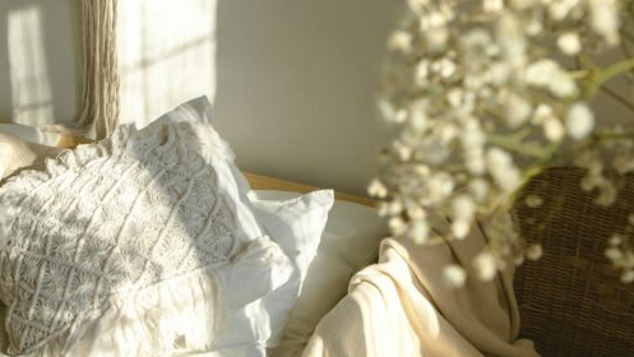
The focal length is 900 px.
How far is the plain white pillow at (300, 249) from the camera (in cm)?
194.2
